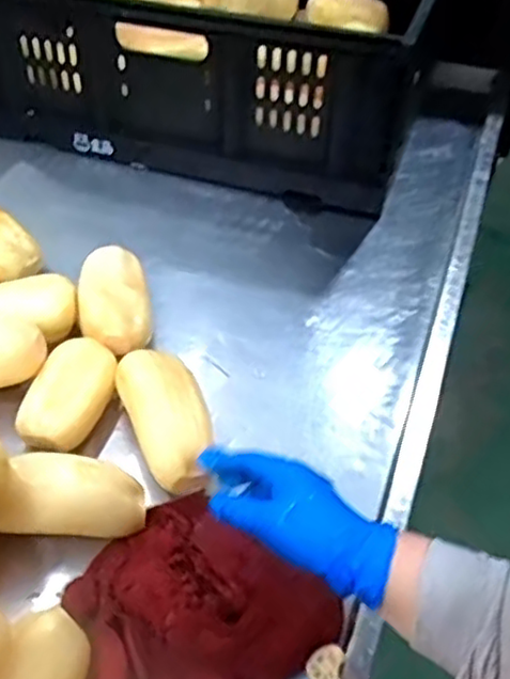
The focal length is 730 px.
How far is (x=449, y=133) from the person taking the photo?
110.4 cm

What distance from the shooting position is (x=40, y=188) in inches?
39.54

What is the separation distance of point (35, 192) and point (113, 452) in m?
0.461

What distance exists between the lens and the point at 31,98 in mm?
1033

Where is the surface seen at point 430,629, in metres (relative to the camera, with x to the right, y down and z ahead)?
(0.107, 0.178, 0.449)

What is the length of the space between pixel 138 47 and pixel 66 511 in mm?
609

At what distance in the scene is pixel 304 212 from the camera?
997 mm

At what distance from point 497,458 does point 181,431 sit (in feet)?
3.990

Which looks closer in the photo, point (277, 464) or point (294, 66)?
point (277, 464)

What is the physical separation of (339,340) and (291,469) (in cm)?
29.9

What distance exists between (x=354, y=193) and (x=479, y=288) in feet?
3.410

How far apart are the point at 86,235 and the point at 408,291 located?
418 millimetres

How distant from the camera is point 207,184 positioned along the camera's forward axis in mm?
1030

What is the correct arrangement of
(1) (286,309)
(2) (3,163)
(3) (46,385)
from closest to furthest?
(3) (46,385), (1) (286,309), (2) (3,163)

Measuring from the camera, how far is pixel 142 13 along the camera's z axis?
0.900 m

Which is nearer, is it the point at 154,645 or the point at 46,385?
the point at 154,645

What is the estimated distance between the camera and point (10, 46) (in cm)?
99.0

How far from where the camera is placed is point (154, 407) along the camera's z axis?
0.668m

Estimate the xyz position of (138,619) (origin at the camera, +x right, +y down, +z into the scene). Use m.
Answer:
(-0.089, 0.216, 0.545)

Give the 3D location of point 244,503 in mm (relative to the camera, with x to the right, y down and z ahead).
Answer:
(-8, 121, 533)

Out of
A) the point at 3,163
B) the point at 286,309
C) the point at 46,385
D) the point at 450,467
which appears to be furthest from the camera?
the point at 450,467

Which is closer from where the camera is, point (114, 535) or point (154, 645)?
point (154, 645)

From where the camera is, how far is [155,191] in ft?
3.337
